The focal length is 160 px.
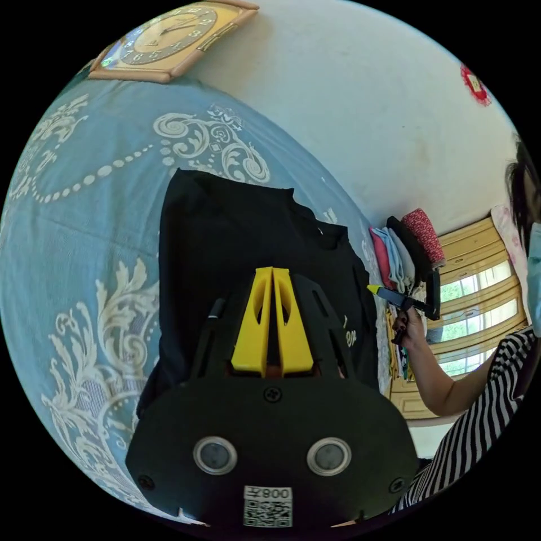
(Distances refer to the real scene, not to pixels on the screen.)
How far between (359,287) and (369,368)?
273 millimetres

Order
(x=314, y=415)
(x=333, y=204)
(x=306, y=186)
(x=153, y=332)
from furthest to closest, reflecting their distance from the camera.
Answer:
1. (x=333, y=204)
2. (x=306, y=186)
3. (x=153, y=332)
4. (x=314, y=415)

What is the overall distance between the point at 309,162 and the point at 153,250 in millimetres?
588

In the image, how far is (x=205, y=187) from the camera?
0.18 meters

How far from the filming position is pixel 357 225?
689mm

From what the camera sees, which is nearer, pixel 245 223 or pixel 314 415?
pixel 314 415

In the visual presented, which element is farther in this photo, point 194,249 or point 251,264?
point 251,264

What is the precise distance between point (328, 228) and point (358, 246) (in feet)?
0.94

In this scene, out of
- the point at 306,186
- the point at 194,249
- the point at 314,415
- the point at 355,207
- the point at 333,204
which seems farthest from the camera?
the point at 355,207

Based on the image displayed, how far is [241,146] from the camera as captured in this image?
271 millimetres

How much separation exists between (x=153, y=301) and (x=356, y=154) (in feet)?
2.80

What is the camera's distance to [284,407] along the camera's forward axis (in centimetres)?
4.3

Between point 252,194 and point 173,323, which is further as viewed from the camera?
point 252,194

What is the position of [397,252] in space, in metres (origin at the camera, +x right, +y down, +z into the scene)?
(0.729, -0.129, 0.739)

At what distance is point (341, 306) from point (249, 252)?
0.27 m

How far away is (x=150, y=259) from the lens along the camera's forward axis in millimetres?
132

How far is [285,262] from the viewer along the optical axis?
257 mm

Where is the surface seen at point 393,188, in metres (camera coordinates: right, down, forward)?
(0.702, -0.501, 0.670)

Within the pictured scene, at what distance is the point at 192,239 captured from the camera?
15.7 cm

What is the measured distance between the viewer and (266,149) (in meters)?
0.33

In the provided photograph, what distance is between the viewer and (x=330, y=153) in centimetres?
54.0

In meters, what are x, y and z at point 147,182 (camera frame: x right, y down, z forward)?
(-0.153, -0.114, 0.138)

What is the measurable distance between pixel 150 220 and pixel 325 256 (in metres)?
0.34
